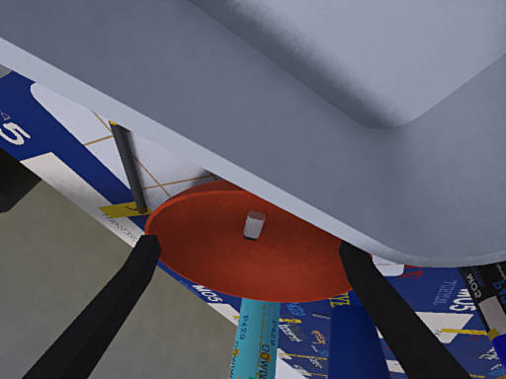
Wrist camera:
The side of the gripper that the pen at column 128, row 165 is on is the left.
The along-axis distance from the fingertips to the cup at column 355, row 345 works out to 3 cm.
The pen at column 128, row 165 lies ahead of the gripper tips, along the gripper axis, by 8 cm.
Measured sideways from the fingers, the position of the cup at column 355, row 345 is 14 cm right.
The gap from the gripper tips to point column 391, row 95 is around 11 cm.
